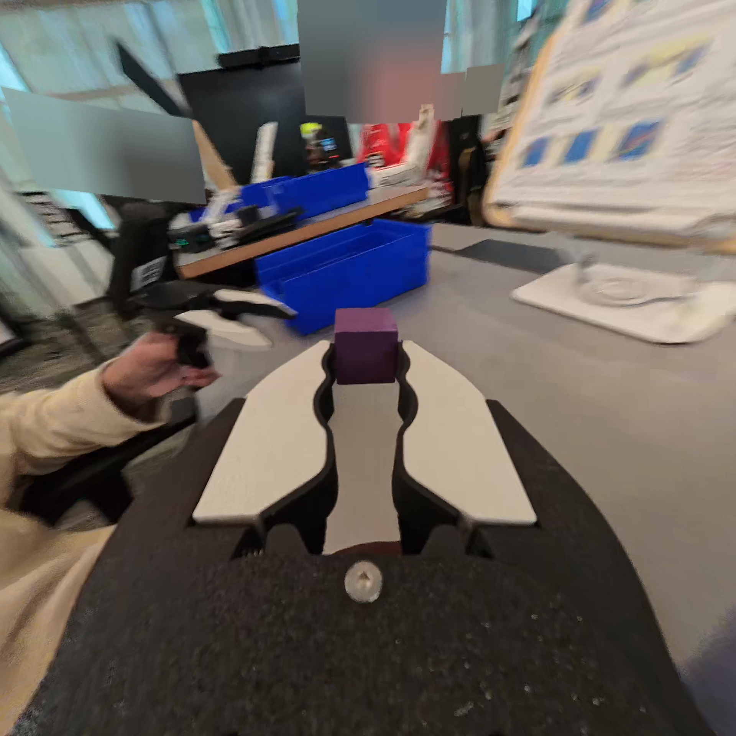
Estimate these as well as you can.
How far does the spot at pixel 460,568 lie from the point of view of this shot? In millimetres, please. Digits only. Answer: 51
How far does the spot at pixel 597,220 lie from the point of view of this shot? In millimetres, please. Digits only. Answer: 312
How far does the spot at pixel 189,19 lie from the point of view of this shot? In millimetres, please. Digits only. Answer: 3486
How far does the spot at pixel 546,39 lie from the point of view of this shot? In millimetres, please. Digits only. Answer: 2902
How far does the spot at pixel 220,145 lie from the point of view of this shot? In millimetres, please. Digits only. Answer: 3236
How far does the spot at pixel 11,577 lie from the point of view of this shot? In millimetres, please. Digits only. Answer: 278
